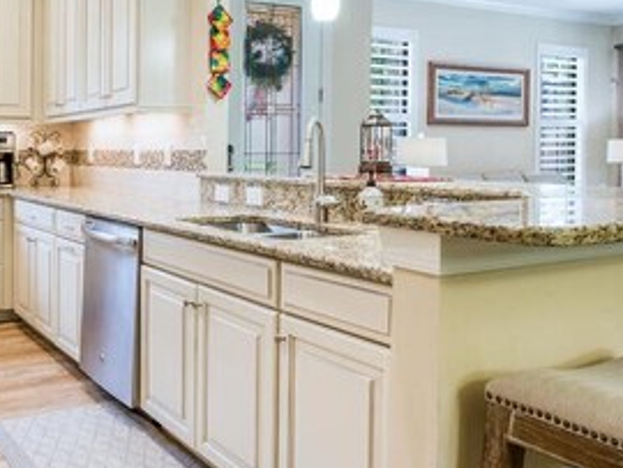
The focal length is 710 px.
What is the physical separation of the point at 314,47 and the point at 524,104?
3615 mm

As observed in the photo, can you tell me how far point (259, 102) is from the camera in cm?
528

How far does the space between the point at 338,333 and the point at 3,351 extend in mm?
2693

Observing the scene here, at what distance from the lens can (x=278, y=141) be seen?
5402 mm

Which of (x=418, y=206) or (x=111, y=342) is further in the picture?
(x=111, y=342)

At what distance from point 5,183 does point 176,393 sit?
2.76 metres

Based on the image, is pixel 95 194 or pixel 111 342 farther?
pixel 95 194

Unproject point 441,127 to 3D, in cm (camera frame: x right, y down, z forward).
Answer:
(127, -111, 776)

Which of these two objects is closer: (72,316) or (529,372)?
(529,372)

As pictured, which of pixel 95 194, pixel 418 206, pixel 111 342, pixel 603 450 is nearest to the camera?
pixel 603 450

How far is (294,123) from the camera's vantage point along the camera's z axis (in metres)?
5.48

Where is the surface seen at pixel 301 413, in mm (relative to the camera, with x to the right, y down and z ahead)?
(-45, 496, 2041)

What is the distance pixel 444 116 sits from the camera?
7752mm

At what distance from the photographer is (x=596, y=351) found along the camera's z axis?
1752 mm

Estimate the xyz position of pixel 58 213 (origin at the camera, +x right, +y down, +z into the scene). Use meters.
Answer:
(-1.38, -0.11, 3.67)

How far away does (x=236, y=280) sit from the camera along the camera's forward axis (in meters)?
2.29

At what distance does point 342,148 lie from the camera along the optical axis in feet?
19.4

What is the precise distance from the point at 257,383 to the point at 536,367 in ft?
2.89

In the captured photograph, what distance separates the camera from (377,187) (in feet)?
8.89

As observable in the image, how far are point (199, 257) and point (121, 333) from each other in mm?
731

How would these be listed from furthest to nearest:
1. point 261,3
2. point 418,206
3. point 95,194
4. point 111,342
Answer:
1. point 261,3
2. point 95,194
3. point 111,342
4. point 418,206

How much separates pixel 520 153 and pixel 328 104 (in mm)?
3469

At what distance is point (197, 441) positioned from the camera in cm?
252
